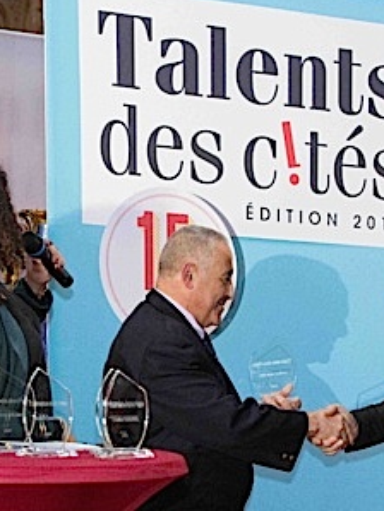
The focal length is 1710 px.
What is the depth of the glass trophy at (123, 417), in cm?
346.5
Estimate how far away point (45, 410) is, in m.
3.732
